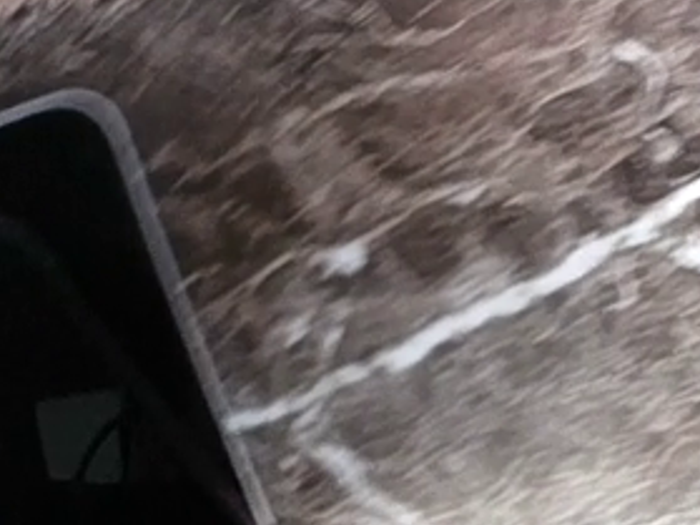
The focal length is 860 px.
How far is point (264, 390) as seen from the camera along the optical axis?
0.597ft

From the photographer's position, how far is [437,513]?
0.189m

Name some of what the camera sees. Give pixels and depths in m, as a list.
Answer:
- phone [46, 491]: 0.144 m

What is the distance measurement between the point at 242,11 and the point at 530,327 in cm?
9.8

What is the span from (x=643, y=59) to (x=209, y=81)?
0.112 meters

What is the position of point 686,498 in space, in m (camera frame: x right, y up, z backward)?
(0.087, -0.061, -0.205)

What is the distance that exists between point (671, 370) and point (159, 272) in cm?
12.8

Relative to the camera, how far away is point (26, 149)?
0.534 feet

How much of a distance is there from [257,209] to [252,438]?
0.049m

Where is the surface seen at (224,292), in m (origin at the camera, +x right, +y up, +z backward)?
(-0.027, -0.006, -0.181)

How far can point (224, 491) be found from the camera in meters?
0.151

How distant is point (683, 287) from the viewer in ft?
0.688

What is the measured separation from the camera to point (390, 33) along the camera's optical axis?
0.641 ft

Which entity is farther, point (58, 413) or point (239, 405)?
point (239, 405)

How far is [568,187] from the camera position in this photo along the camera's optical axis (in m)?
0.203

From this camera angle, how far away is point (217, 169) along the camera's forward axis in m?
0.183

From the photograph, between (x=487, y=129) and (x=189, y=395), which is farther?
(x=487, y=129)

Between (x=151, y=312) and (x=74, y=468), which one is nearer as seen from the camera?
(x=74, y=468)
